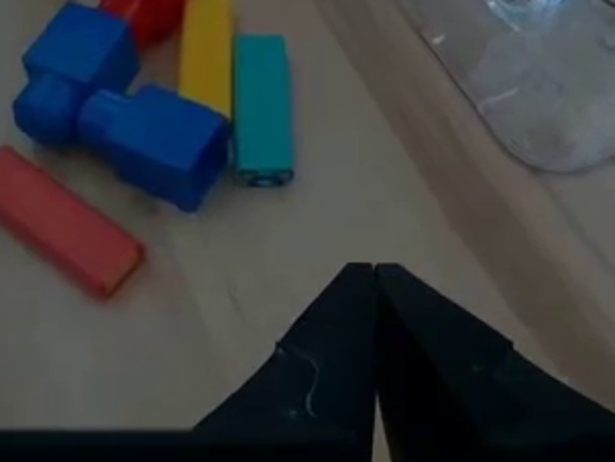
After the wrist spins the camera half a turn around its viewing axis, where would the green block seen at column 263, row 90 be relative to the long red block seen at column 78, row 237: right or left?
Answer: Left
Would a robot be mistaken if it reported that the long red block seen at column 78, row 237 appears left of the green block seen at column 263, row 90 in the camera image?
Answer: No
